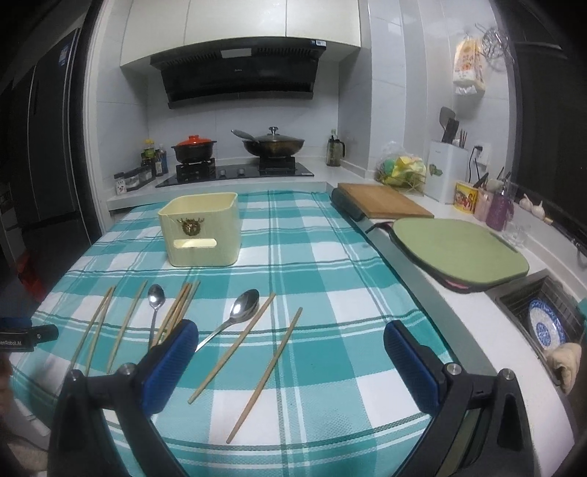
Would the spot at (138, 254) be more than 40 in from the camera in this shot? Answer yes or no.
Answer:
No.
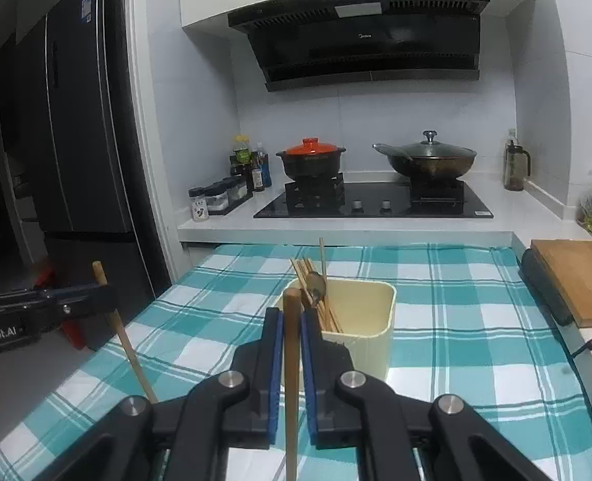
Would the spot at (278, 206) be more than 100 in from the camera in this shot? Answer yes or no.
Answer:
No.
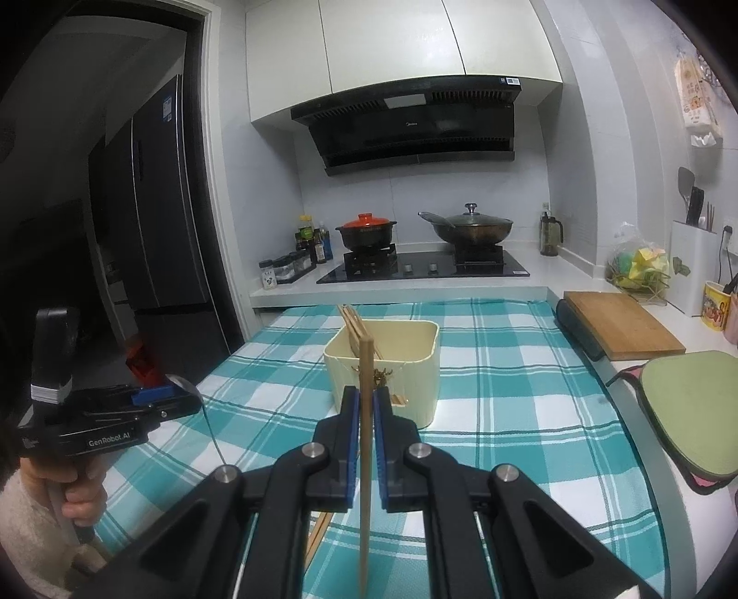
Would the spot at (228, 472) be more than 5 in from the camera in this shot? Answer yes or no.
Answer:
No.
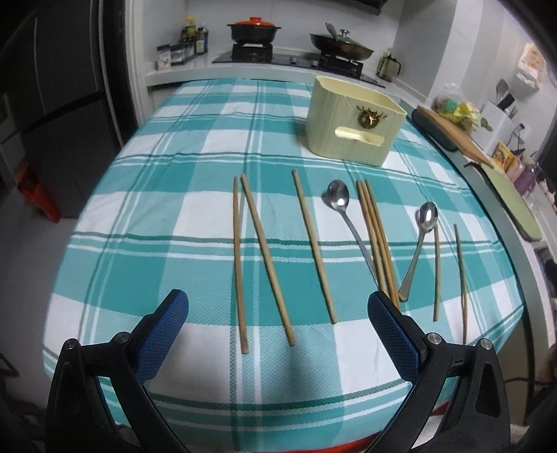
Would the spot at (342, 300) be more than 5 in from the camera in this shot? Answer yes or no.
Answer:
Yes.
